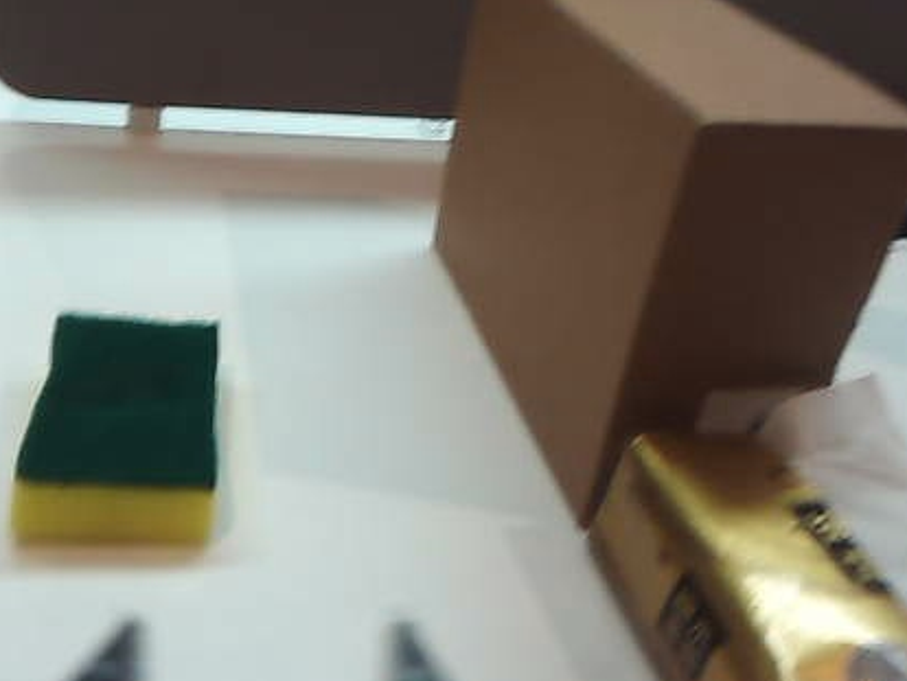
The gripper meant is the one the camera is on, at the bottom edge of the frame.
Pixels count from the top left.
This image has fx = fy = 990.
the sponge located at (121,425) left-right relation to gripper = left
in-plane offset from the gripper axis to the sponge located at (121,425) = 83 mm left; 156 mm down
